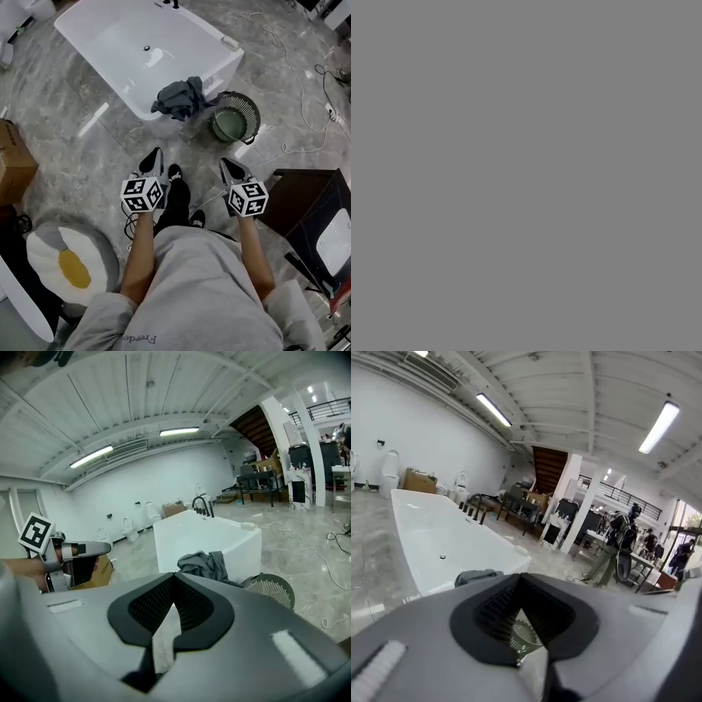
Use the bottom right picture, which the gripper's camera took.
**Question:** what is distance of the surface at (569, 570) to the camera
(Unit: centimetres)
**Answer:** Approximately 222.5 cm

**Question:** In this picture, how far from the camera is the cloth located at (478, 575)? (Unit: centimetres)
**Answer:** Approximately 40.8 cm

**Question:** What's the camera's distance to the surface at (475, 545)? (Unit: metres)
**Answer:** Approximately 1.050 m

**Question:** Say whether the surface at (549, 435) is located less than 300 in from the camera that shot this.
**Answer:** Yes

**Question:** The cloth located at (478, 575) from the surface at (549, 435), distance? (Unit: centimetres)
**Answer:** Approximately 370.7 cm

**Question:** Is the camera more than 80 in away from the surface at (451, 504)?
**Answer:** No

